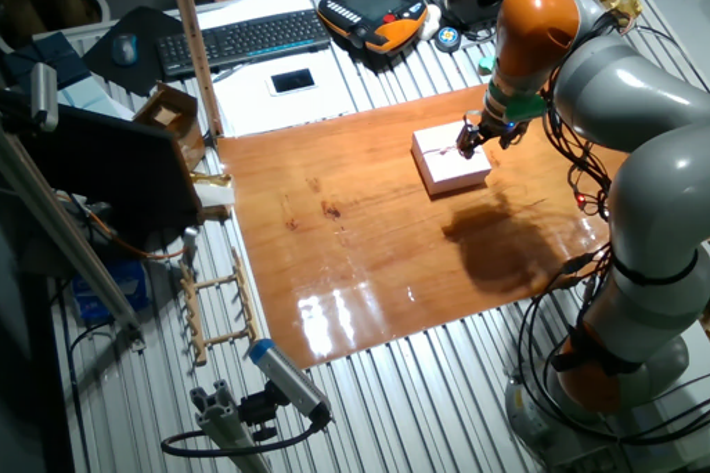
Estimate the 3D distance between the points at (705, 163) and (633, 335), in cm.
28.6
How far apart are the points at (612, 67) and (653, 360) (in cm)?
41.7
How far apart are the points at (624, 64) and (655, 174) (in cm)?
19.9
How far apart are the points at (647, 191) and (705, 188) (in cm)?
5.9
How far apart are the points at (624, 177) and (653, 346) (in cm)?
28.3
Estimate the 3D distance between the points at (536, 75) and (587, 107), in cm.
21.9
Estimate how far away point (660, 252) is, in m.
0.74
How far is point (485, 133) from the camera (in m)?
1.25
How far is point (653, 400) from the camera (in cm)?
95.8
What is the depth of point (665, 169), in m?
0.70
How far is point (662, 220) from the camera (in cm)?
70.4
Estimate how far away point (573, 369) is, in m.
0.95
